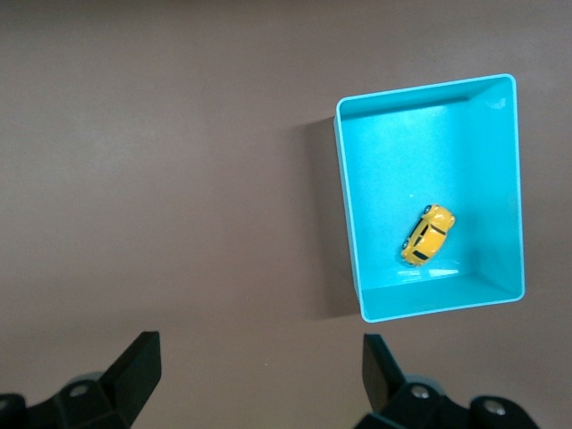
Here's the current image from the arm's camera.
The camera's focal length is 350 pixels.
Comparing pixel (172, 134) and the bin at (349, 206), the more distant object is pixel (172, 134).
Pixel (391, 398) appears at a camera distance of 10.8 centimetres.
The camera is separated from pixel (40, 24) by 53.3 centimetres.
